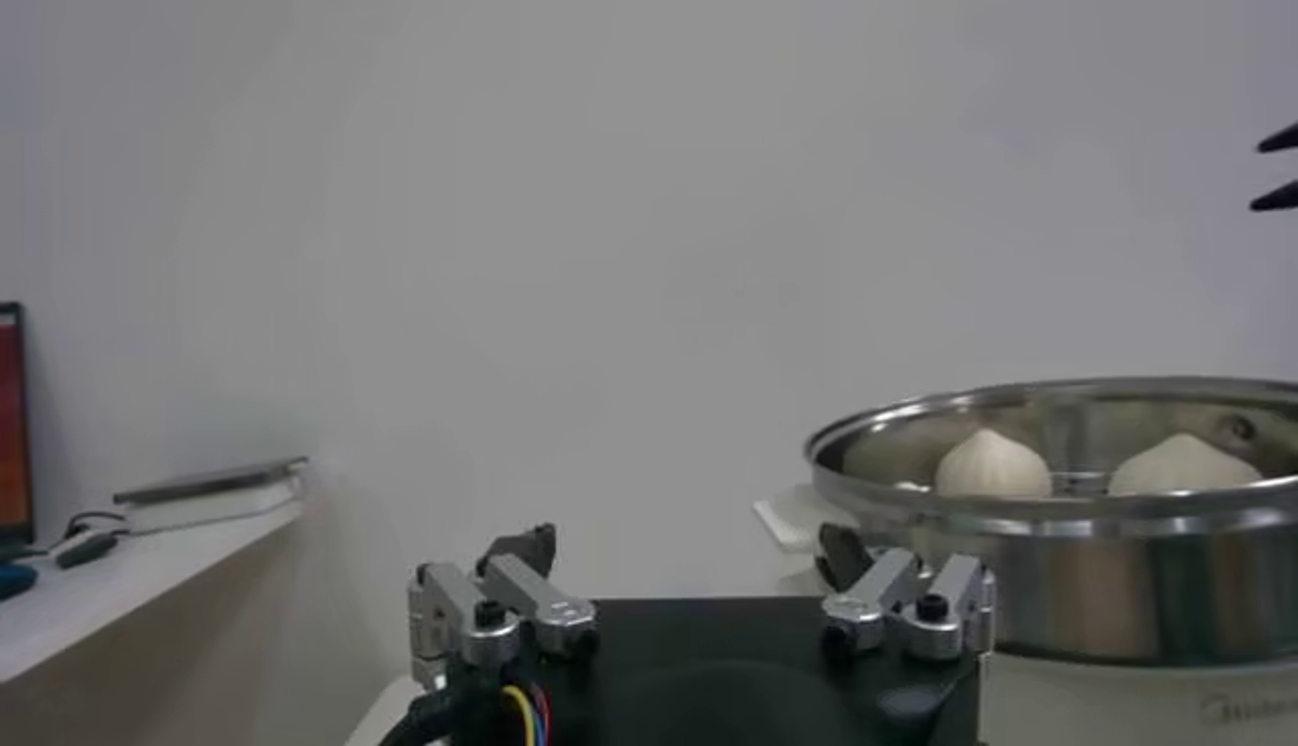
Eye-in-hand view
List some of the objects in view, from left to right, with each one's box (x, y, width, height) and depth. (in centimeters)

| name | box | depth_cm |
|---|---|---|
| black computer monitor | [0, 302, 34, 243] | 61.9 |
| white book | [124, 474, 176, 59] | 60.6 |
| stainless steel steamer pot | [805, 377, 493, 290] | 26.1 |

